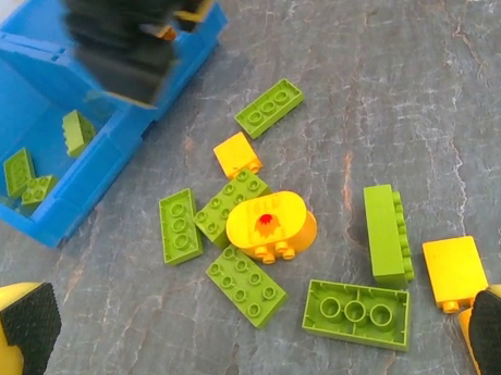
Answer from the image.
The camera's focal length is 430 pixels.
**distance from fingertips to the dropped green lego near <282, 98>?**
Approximately 33.0 centimeters.

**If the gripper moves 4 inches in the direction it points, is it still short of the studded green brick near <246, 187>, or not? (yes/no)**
yes

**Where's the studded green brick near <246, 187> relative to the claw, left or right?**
Left for the studded green brick near <246, 187>.

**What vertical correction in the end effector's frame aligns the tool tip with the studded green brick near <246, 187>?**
Shift 11.5 centimeters down.

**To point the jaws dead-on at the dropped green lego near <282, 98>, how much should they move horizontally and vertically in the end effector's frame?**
You'd move 1.6 centimeters right and 6.7 centimeters down.

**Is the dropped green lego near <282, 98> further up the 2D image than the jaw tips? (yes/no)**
Yes.

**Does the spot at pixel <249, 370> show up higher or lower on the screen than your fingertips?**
In the image, the spot at pixel <249, 370> appears lower than the fingertips.

